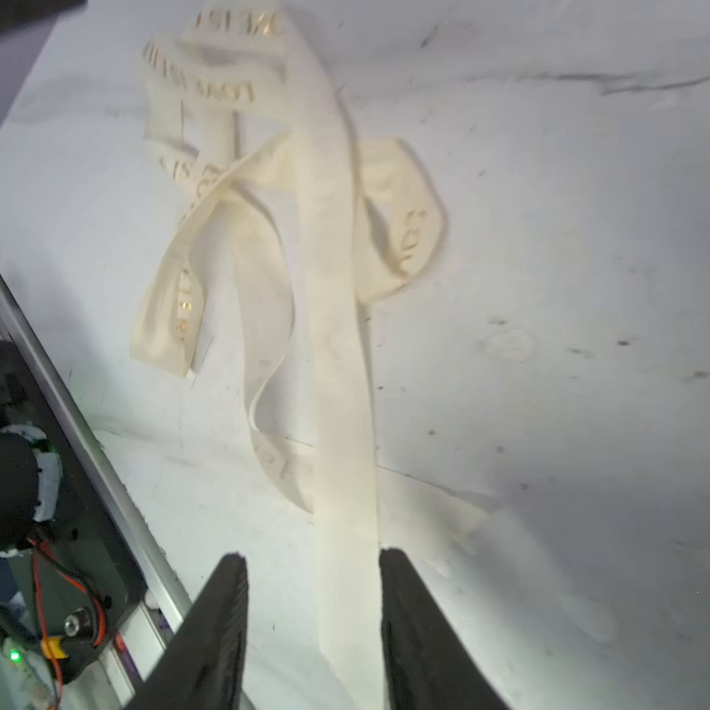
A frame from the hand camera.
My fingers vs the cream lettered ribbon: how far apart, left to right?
Left by 1.5 centimeters.

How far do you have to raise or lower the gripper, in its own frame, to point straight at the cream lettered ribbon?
Up by 10.8 centimeters.

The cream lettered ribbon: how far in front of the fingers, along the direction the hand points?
~18.5 centimeters.

